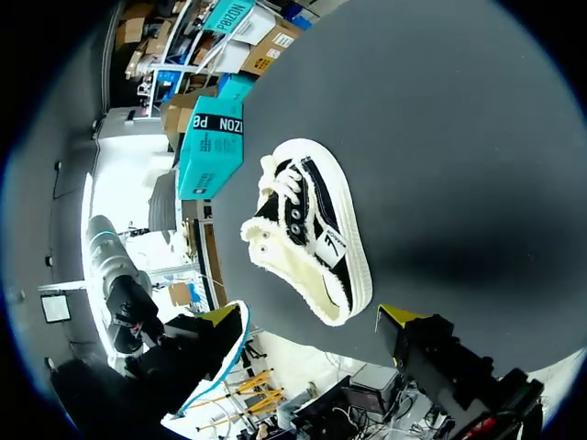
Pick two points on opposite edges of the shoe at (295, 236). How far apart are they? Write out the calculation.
True size ≈ 13.8 cm
Edge pixels: (249, 248), (356, 222)
Size in the image = √((356 − 249)² + (248 − 222)²) = 110 px
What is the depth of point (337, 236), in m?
0.209
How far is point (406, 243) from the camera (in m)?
0.190
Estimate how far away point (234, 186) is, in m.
0.527
